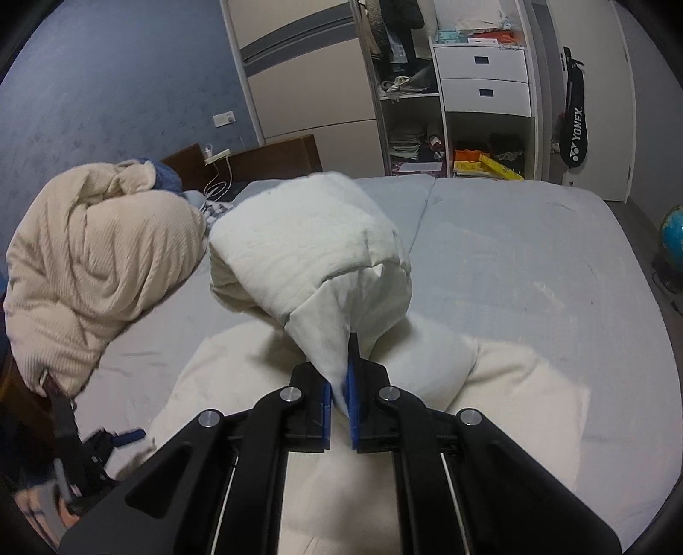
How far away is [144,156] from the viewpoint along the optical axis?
3.455 feet

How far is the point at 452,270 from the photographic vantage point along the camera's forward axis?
477mm

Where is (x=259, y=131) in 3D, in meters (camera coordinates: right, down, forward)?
(-0.610, -1.101, 1.693)

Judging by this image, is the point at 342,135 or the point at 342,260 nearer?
the point at 342,260

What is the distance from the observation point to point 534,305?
35.5cm

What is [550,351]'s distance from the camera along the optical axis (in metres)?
0.284

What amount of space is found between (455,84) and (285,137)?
1.178 meters

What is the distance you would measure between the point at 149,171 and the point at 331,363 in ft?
3.310

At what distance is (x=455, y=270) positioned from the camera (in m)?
0.474

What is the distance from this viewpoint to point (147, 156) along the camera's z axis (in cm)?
106.9

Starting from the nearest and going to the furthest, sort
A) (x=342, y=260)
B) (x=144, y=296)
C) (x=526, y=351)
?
(x=342, y=260), (x=526, y=351), (x=144, y=296)

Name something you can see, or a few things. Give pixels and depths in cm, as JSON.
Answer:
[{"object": "sheet", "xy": [512, 273], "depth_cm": 42.7}, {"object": "hood", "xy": [316, 265], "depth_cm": 10.6}]

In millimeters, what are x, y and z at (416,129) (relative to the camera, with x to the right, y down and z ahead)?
(531, -1030, 1568)

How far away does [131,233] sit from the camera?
1.817 ft

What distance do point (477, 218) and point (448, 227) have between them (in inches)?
3.62

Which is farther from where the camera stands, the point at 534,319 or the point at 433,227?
the point at 433,227

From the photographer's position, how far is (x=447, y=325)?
0.382 meters

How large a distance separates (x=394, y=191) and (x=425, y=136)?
109.2cm
